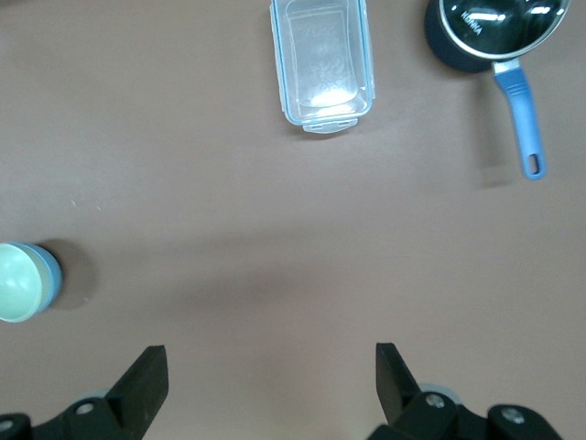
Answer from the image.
[request] Find the depth of the point at column 66, row 105. Answer in a sentence.
[reply] Looking through the camera, the point at column 66, row 105 is about 63.2 cm away.
[request] Range to the point at column 92, row 137? Answer in a sentence.
[reply] The scene depth at the point at column 92, row 137 is 63.7 cm.
[request] Would the point at column 354, row 73 be farther from the viewpoint than the point at column 522, row 308? Reply YES or NO.
[reply] NO
[request] Is the point at column 222, row 84 less than 30 cm away from where the picture was taken? Reply YES or NO.
[reply] NO
[request] Give me the range from the camera to the point at column 545, row 178. Answer in a sentence.
[reply] In this image, the depth of the point at column 545, row 178 is roughly 59.3 cm.
[request] Find the real distance, not the image one, between the point at column 545, row 178 and the point at column 66, row 105. Answer in a sentence.
[reply] The distance of the point at column 545, row 178 from the point at column 66, row 105 is about 84.6 cm.
[request] Can you tell how far the point at column 212, row 62 is from the camera? Answer in a sentence.
[reply] From where the picture was taken, the point at column 212, row 62 is about 60.5 cm away.
